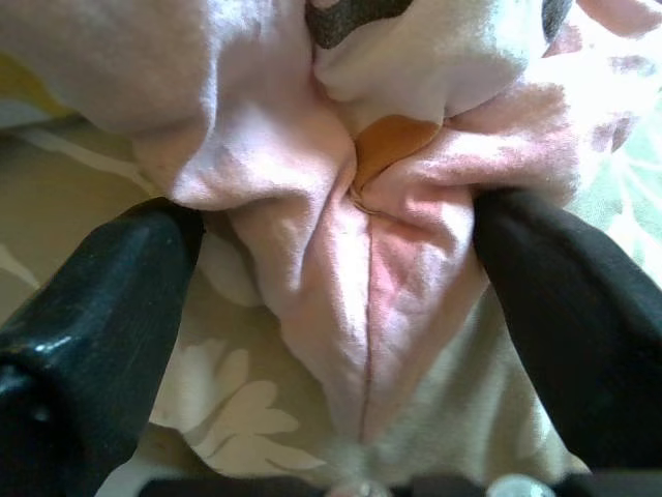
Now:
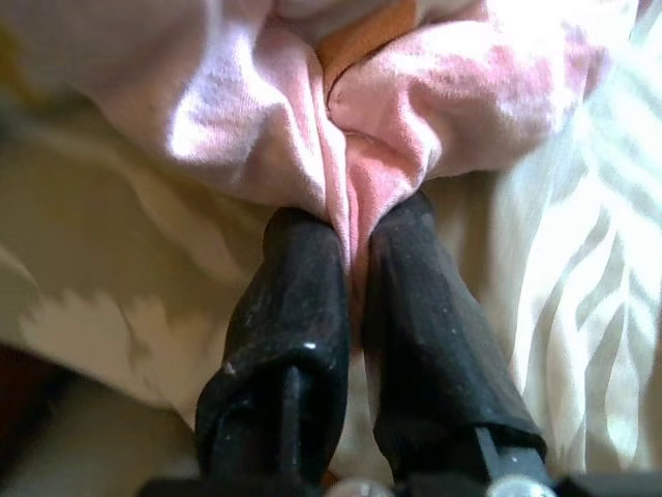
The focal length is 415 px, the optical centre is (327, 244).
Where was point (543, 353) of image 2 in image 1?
hidden
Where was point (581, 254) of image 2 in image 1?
hidden
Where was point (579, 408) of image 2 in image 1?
out of view
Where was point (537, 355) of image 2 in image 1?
hidden
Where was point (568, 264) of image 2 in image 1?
hidden
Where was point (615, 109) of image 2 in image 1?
out of view
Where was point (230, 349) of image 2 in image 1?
on the gripper
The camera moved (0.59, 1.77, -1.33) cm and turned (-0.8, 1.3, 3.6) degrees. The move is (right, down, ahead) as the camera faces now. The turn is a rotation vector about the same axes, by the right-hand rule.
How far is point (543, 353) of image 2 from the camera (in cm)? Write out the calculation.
Same point in image 1: hidden, so can't triangulate
Depth by eye ≈ 13.3 cm
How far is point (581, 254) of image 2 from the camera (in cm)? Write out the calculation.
Same point in image 1: hidden, so can't triangulate
Depth by eye ≈ 13.2 cm
